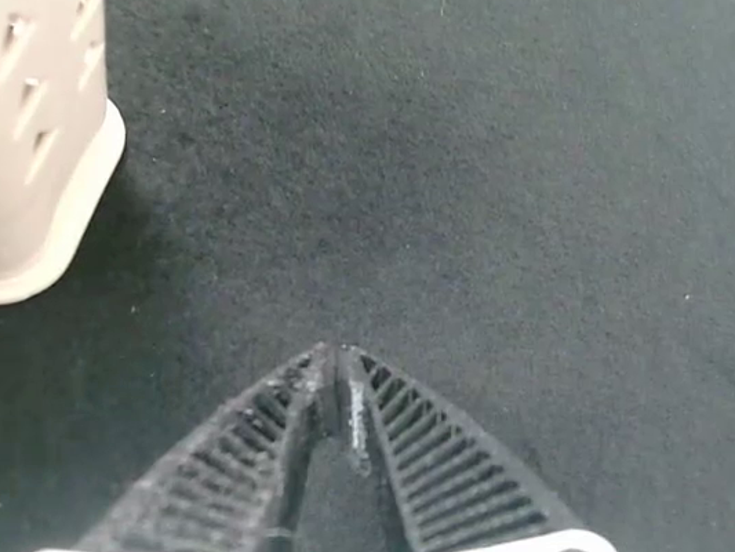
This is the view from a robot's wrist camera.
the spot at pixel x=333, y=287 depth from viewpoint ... 0.227 metres
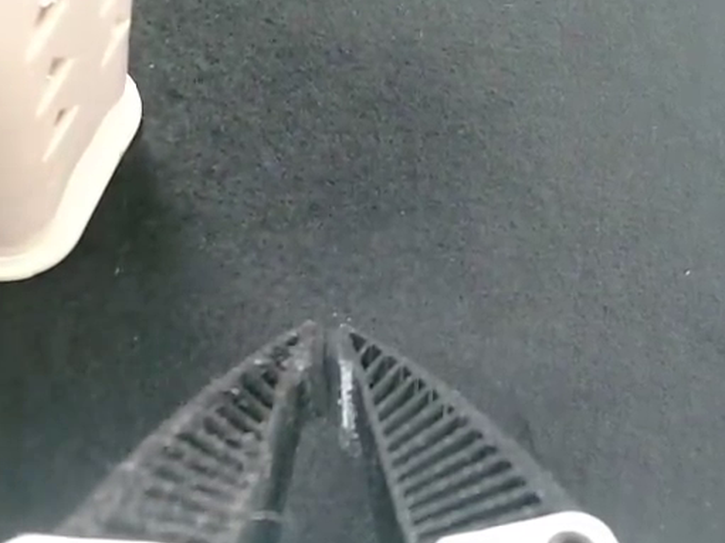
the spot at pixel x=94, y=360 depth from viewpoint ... 0.193 metres
